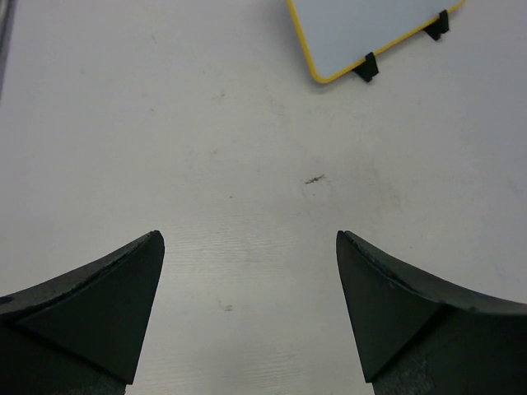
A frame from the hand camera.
How far forward until the jaws are level with the whiteboard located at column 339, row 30 (cm)?
That'd be 35.8 cm.
Where is the whiteboard left-right relative to the gripper fingers, and how far (cm)?
10.1 cm to the right.
